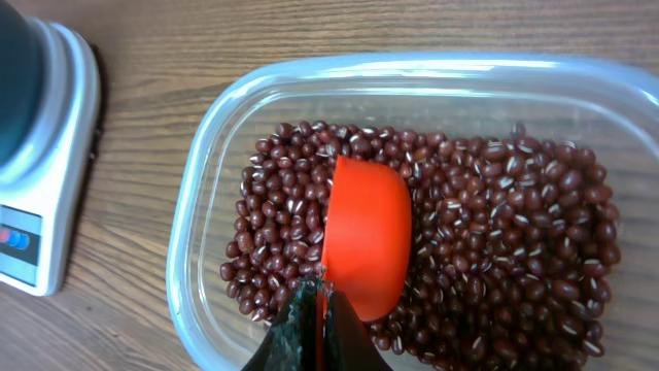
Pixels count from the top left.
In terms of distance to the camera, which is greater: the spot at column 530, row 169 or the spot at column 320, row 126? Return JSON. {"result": "spot at column 320, row 126"}
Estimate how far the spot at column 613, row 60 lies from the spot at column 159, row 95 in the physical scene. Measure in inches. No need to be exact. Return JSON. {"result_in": 11}
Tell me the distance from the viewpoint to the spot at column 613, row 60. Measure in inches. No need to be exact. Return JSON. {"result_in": 6}
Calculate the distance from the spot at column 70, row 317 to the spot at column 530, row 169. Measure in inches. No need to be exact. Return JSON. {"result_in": 13}
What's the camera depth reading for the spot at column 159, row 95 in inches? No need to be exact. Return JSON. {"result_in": 10}
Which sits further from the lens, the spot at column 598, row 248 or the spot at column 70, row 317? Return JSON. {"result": "spot at column 70, row 317"}
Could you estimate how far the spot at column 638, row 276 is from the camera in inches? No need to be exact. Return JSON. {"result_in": 5}
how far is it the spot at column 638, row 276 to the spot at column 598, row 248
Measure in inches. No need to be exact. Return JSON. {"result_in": 2}
